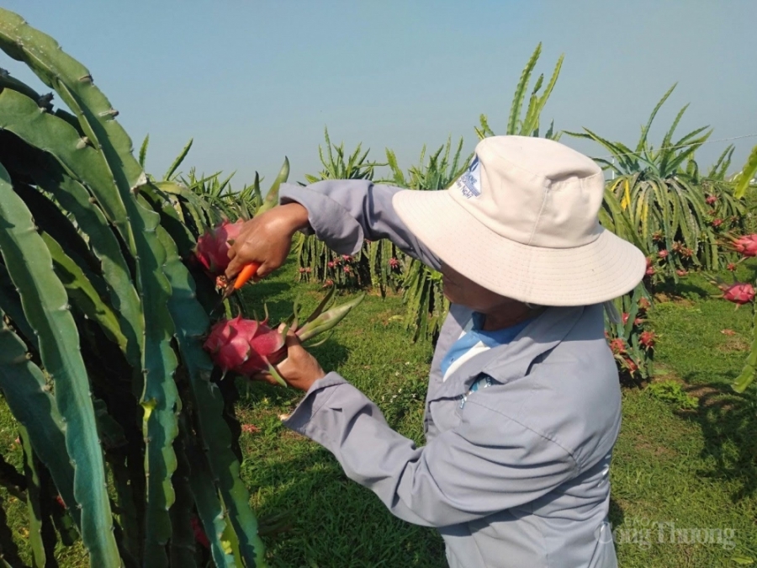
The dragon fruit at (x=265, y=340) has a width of 8.8 centimetres.
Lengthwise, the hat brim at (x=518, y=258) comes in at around 35.0 centimetres.
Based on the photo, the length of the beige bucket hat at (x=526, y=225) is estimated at 36.6 centimetres.
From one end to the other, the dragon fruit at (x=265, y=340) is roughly 21.9 centimetres.
